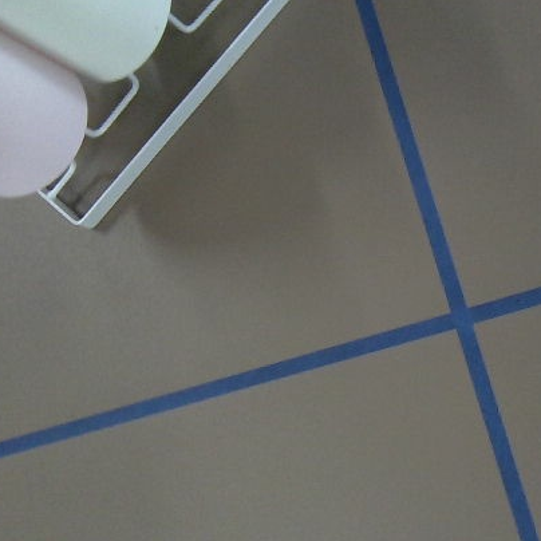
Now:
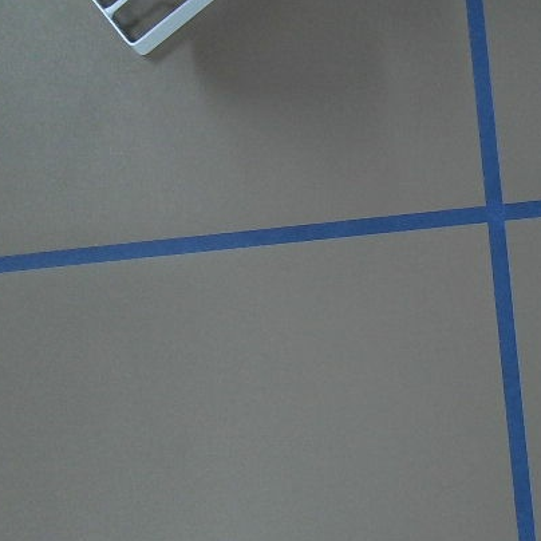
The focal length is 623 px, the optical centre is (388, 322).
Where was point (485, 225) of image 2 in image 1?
[454, 332]
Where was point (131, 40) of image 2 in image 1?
[78, 217]
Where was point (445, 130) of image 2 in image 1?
[396, 246]
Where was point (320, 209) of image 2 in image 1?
[288, 346]
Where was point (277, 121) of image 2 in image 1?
[231, 267]
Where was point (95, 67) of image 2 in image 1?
[49, 248]
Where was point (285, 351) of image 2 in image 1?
[280, 494]
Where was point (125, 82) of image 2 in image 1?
[79, 257]
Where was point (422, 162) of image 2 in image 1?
[379, 281]
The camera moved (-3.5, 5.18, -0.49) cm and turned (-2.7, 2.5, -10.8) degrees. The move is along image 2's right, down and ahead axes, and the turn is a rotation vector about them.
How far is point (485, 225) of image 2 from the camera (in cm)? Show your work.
Same point in image 1: (454, 332)
Lens distortion: small
Corrected for the turn = (454, 332) rotated by (2.7, -2.5, 10.8) degrees = (426, 312)
Shift in y = 312 - 225 = 87 px
Pixels from centre = 312 - 322 = -10 px
Depth = (focal length × move down - pixels from centre × move ahead) / shift = (623 × 5.18 - (-10) × (-0.49)) / 87 = (3227.14 - 4.9) / 87 = 3222.24 / 87 = 37.0 cm
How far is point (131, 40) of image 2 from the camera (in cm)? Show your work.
Same point in image 1: (78, 217)
Lens distortion: small
Corrected for the turn = (78, 217) rotated by (2.7, -2.5, 10.8) degrees = (69, 123)
Shift in y = 123 - 40 = 83 px
Pixels from centre = 123 - 322 = -199 px
Depth = (focal length × move down - pixels from centre × move ahead) / shift = (623 × 5.18 - (-199) × (-0.49)) / 83 = (3227.14 - 97.51) / 83 = 3129.63 / 83 = 37.7 cm
